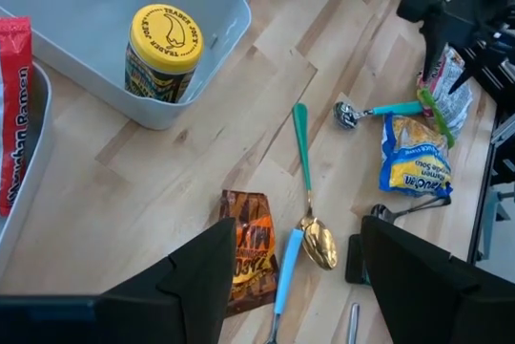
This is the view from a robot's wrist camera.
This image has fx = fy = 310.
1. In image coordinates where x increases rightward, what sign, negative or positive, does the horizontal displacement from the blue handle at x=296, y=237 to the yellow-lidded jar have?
negative
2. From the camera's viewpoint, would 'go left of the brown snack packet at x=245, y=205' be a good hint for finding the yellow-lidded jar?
yes
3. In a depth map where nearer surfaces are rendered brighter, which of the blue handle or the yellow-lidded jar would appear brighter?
the yellow-lidded jar
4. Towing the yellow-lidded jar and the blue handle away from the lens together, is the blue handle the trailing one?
no
